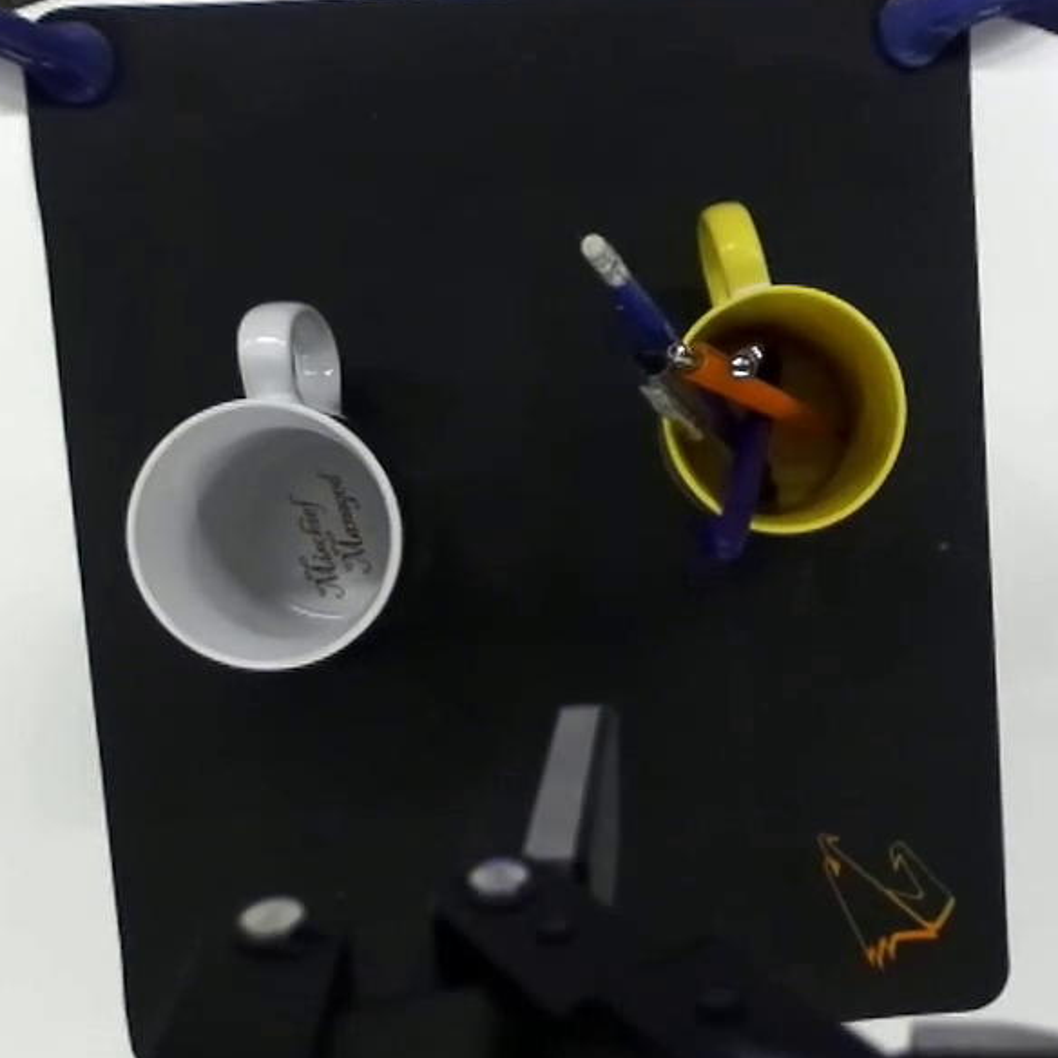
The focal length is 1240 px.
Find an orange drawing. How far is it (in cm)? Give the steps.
Location: (897, 912)
Endpoints: (841, 907), (925, 865)
Apparent size = √((925 - 841)² + (907 - 865)²) = 94 px
Physical size ≈ 4.0 cm
Distance = focal length × physical size / apparent size = 1240 × 4.0 / 94 = 52.8 cm
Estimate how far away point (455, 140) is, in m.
0.493
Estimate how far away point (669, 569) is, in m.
0.511
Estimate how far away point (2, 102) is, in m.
0.482
